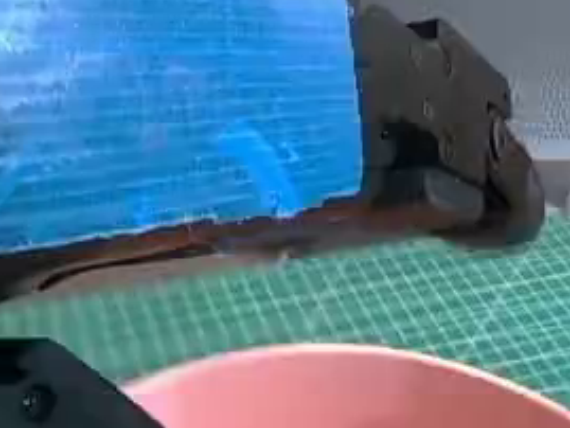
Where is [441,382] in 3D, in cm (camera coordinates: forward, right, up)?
(24.2, 4.7, -5.0)

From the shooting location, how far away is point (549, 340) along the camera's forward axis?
0.390 m

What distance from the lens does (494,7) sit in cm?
91.3

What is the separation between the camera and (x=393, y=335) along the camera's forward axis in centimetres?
38.6

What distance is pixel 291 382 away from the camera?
0.243 metres

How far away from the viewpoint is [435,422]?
24.5 centimetres

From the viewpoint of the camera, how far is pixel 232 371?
0.236 metres

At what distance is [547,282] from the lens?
0.426 metres

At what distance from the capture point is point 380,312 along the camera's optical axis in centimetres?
39.9

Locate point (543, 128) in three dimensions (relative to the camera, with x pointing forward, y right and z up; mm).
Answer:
(1013, 316, 105)

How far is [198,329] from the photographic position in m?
0.381

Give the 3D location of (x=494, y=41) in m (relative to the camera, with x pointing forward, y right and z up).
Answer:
(0.940, 0.235, 0.191)
